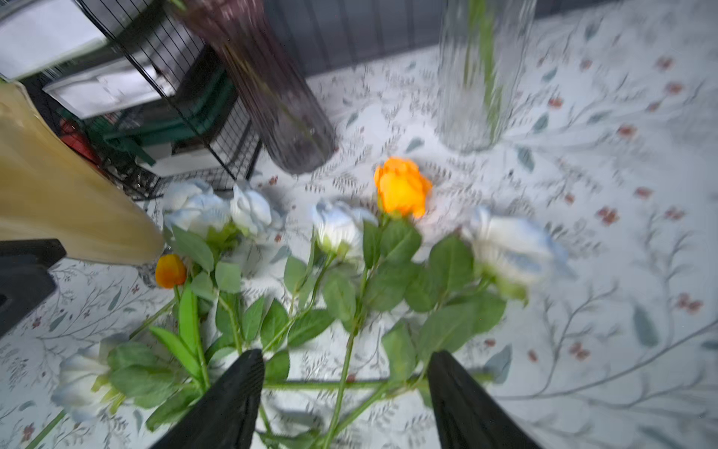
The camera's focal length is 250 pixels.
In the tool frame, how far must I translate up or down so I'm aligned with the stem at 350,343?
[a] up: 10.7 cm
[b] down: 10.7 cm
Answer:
[b] down: 10.7 cm
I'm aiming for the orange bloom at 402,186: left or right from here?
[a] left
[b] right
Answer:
[b] right
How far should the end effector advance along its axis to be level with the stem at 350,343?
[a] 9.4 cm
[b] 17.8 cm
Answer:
[a] 9.4 cm
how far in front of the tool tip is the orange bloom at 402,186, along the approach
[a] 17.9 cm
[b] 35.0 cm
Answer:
[a] 17.9 cm
